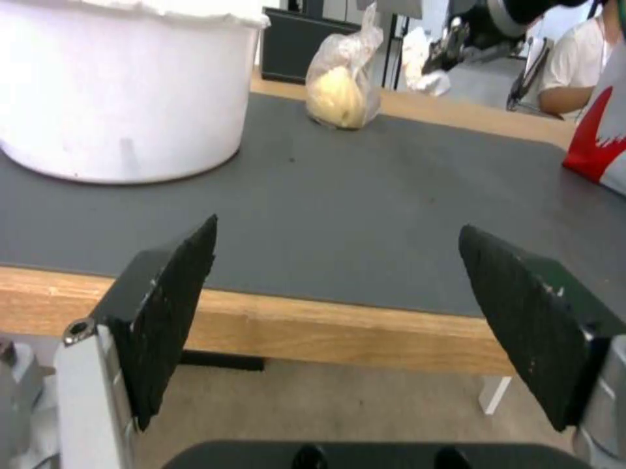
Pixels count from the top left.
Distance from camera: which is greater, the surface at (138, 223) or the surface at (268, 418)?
the surface at (268, 418)

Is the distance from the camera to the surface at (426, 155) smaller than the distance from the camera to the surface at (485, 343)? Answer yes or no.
No

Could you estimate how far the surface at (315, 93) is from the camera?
The surface at (315, 93) sits about 41.6cm away.

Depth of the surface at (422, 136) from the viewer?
45.0cm.

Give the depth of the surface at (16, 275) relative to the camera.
Somewhere near 14.8cm.

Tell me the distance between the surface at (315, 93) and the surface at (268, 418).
Looks like 85.6cm.

